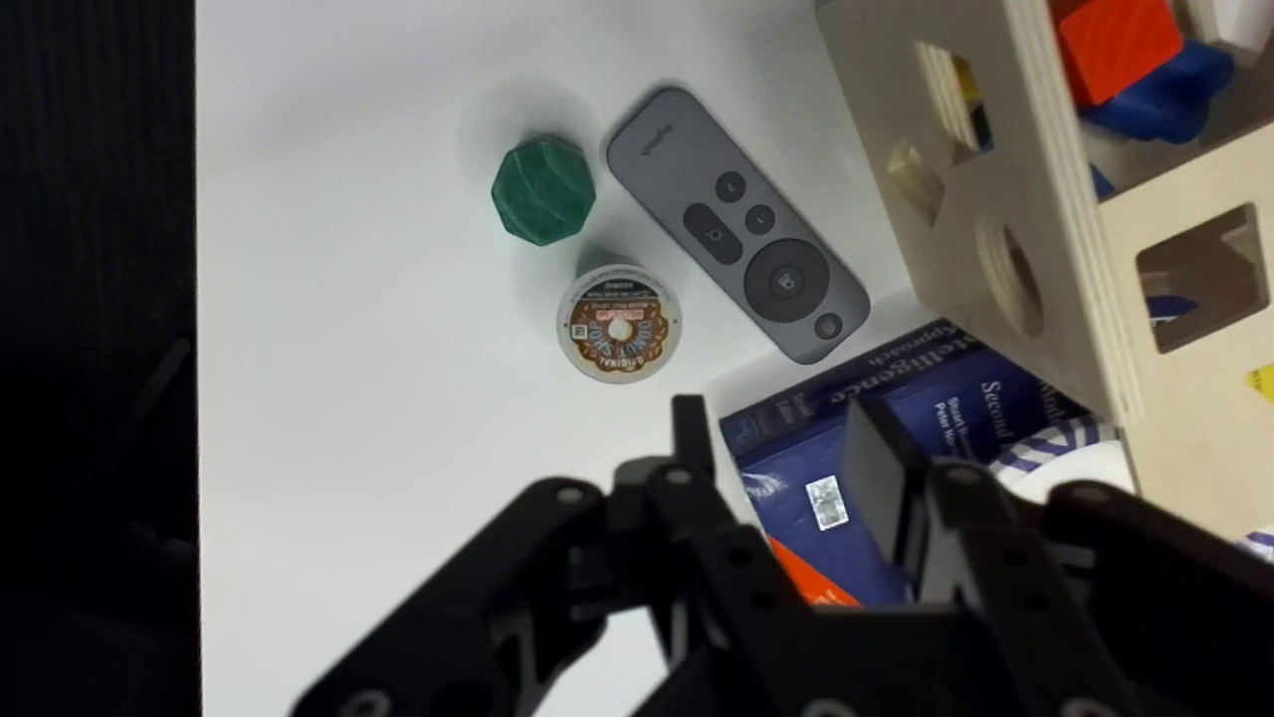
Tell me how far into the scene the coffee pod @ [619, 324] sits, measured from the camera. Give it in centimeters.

29.1

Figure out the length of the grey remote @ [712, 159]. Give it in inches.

5.6

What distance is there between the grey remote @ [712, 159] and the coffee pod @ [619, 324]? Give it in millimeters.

84

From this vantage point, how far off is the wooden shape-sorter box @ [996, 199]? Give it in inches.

8.8

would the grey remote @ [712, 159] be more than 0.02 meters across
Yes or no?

yes

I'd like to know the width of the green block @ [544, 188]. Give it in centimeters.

3.9

